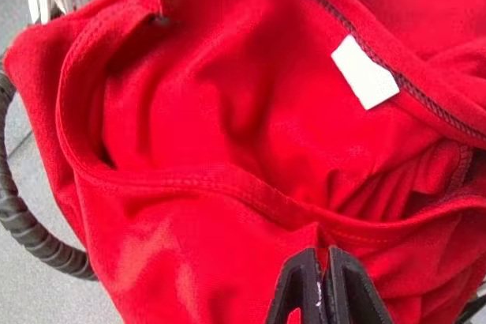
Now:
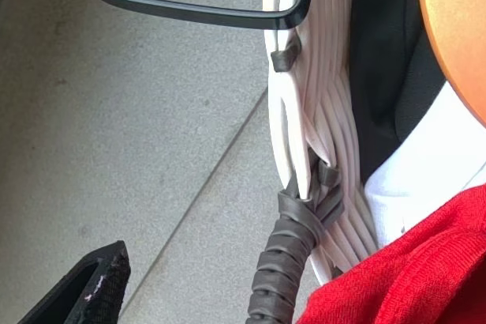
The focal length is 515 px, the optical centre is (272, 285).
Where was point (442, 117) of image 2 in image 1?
hidden
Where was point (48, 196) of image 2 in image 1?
out of view
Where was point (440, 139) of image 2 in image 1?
hidden
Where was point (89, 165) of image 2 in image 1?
out of view
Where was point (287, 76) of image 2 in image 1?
out of view
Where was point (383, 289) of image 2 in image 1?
[66, 35]
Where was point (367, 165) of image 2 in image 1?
hidden
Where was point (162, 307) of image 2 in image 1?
out of view
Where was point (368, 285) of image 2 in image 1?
[57, 31]
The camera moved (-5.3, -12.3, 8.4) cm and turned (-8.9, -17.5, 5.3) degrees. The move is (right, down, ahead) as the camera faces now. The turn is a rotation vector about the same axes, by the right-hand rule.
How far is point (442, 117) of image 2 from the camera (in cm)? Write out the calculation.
In image 1: hidden, so can't triangulate
Depth ≈ 17.6 cm
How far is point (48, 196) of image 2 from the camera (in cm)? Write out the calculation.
In image 1: out of view, so can't triangulate
Depth ≈ 54.9 cm
